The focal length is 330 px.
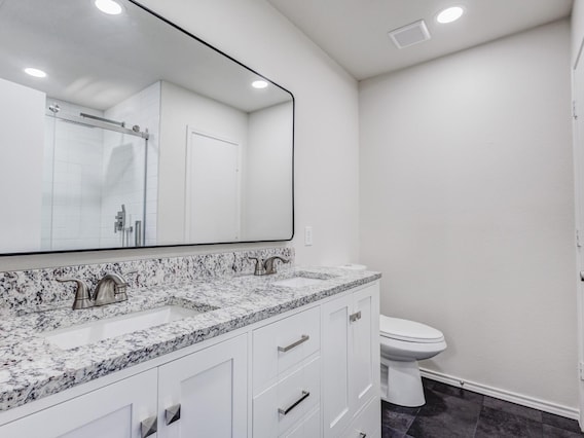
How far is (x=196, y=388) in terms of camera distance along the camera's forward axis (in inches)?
30.1

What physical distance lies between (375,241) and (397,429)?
1348 millimetres

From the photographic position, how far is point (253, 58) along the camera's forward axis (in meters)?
1.79

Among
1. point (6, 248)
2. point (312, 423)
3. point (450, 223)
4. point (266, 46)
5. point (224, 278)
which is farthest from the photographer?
point (450, 223)

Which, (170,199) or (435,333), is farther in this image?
(435,333)

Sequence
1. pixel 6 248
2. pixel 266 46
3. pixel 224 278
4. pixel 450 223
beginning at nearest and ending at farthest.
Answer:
pixel 6 248
pixel 224 278
pixel 266 46
pixel 450 223

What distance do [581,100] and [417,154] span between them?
99 centimetres

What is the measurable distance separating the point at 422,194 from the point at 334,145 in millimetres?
775

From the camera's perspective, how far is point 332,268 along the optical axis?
1.96 m

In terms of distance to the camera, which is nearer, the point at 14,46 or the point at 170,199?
the point at 14,46

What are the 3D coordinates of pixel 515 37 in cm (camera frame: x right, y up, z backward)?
(150, 122, -225)

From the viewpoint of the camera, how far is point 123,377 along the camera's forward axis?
0.62 metres

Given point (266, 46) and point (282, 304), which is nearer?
point (282, 304)

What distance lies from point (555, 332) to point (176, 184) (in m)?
2.38

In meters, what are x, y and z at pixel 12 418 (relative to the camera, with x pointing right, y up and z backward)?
(-0.43, -0.30, -0.48)

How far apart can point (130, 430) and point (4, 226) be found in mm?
689

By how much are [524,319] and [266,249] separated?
1743 millimetres

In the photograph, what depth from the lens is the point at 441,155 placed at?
249 centimetres

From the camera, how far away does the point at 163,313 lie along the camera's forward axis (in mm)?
1090

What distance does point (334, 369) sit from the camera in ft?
4.37

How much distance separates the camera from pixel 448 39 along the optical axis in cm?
229

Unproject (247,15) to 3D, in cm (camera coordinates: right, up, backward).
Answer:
(-24, 110, -176)

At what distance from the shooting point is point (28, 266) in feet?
3.13
